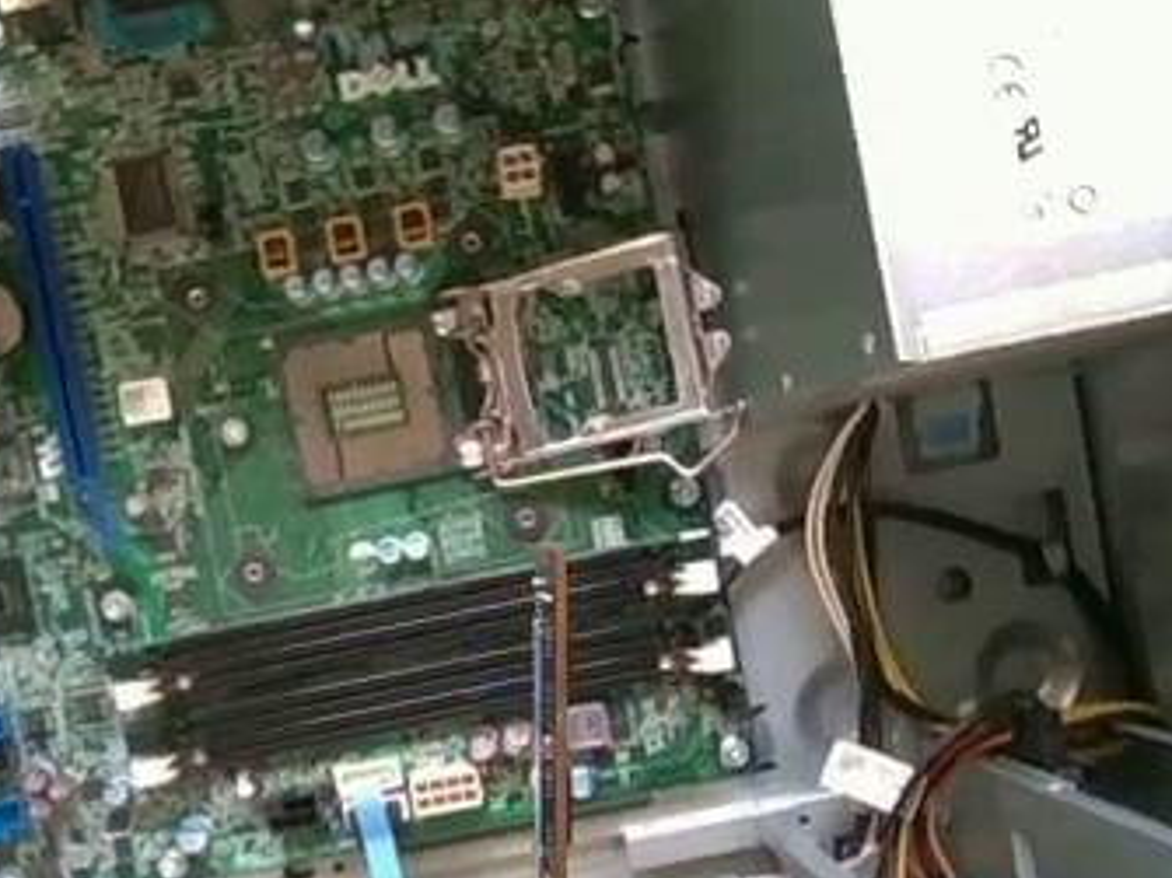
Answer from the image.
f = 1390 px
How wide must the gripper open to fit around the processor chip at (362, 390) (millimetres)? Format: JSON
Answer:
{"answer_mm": 39}
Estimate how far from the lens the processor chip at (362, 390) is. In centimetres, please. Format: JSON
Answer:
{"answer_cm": 36.9}
